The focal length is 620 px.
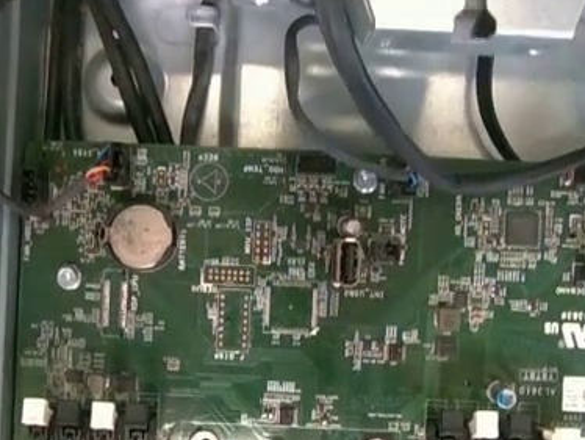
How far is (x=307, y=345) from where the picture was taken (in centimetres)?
19.9

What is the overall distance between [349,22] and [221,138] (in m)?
0.090

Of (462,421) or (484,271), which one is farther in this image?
(484,271)

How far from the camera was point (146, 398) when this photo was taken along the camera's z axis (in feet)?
0.643

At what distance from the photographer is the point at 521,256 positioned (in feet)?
0.668

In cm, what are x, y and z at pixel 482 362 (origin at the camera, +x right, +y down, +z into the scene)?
(6.2, 4.6, 20.1)

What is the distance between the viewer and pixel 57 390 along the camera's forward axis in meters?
0.195

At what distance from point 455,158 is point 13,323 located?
15.3 centimetres

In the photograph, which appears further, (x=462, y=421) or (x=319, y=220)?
(x=319, y=220)

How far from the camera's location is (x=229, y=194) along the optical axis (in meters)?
0.202

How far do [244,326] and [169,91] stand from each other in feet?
0.285

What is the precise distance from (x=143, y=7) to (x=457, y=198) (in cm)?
12.8

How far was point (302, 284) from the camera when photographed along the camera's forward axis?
0.658ft

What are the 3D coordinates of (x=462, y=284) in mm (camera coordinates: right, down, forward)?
(55, 21, 202)

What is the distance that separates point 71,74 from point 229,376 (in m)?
0.117

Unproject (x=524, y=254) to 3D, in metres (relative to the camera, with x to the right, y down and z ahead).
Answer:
(0.075, 0.011, 0.204)

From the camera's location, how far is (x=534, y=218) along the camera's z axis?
20.4cm

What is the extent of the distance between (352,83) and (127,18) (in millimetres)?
114

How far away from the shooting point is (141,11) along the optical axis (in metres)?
0.223

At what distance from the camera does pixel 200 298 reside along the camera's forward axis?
0.653 ft
